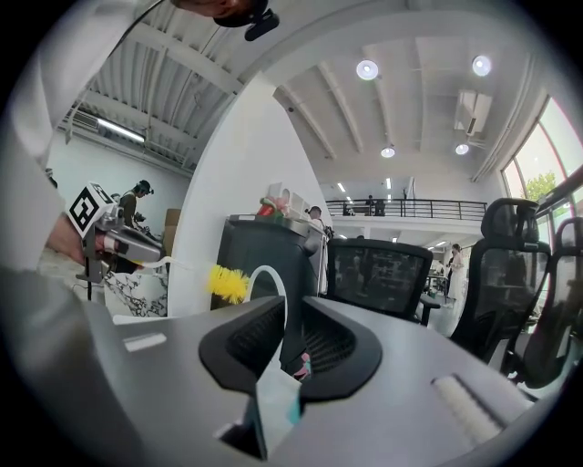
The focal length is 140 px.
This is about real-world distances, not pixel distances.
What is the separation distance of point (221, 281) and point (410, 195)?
6331 mm

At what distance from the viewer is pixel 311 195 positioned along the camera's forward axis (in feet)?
10.110

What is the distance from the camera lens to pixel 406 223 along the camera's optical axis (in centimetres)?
418.4

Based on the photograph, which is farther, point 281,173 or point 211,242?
point 281,173

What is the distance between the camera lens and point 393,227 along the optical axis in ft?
14.530

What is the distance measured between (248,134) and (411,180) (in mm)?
6056

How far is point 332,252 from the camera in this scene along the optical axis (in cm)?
67.7

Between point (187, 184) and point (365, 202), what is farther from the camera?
point (365, 202)

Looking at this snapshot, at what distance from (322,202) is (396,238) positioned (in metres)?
3.701

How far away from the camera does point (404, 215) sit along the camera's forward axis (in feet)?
14.396

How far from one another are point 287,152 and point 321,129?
11.846 ft

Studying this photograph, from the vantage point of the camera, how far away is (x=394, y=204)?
4.609 metres

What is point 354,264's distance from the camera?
605 mm

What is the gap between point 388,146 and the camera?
4013 millimetres

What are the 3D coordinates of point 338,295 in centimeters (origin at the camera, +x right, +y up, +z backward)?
(24.2, -37.0, -70.2)

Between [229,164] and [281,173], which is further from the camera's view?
[281,173]

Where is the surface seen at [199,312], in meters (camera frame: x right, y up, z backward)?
(-0.571, -0.506, -0.656)
